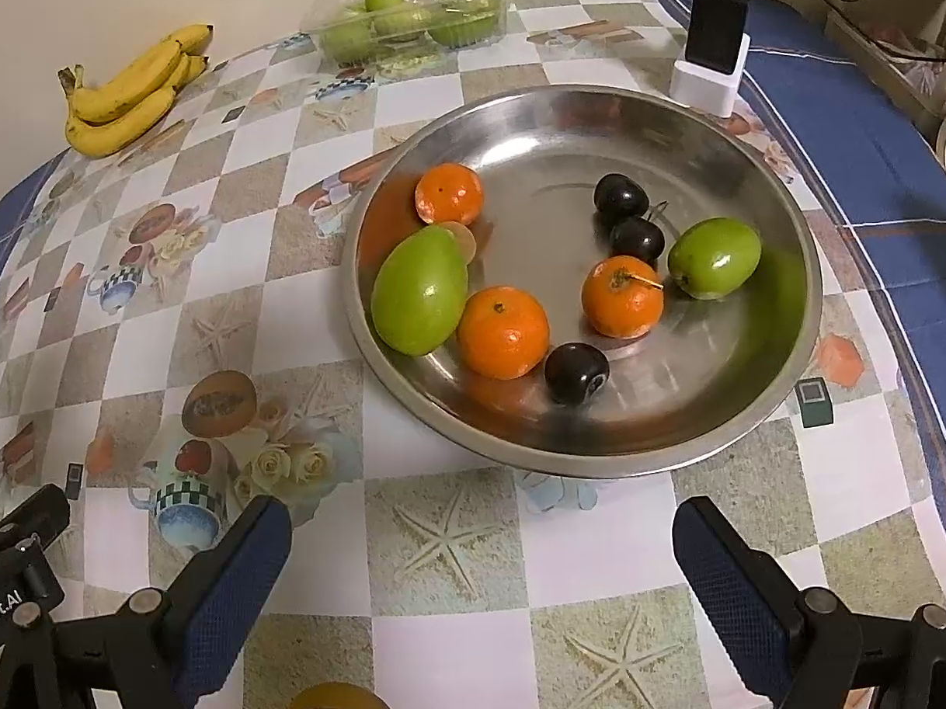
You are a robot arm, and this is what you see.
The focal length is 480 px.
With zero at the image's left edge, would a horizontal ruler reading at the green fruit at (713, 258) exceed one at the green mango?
yes
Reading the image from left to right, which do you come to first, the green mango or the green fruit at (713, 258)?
the green mango
